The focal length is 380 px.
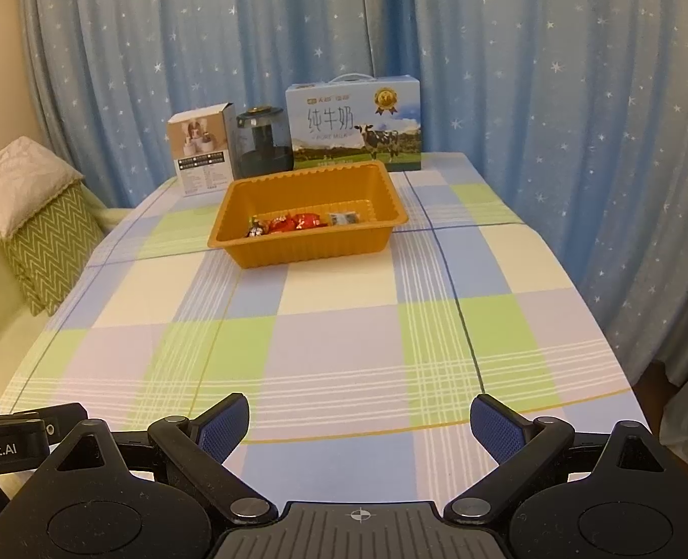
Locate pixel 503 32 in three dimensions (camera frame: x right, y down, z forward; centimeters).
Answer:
(37.4, -61.1, 71.4)

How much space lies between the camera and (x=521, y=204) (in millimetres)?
975

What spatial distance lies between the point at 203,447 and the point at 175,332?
1.321 ft

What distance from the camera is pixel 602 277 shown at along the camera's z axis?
3.487 feet

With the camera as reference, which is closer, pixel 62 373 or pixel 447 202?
pixel 62 373

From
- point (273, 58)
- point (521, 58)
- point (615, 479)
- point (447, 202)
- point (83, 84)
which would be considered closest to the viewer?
point (615, 479)

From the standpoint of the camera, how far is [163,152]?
1206 mm

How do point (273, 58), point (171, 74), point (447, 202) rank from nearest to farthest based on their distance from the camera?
point (447, 202), point (273, 58), point (171, 74)

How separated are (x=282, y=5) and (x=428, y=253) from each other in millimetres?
827

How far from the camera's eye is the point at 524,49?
0.720 metres

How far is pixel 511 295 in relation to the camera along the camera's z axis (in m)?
0.443

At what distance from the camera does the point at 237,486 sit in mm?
60

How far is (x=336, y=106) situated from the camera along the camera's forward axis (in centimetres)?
72.3

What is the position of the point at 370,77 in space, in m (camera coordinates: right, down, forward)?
(0.054, -0.451, 0.750)

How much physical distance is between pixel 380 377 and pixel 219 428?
281 mm

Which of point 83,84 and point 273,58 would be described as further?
point 83,84

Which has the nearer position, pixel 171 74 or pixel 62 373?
pixel 62 373

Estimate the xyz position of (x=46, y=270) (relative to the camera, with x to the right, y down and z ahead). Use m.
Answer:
(-1.067, -0.055, 1.042)

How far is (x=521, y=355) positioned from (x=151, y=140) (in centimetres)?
141.4

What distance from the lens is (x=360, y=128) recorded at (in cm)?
75.0

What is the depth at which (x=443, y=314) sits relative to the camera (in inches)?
16.91

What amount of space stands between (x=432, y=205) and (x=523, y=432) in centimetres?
60.7

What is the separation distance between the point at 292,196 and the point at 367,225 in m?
0.221
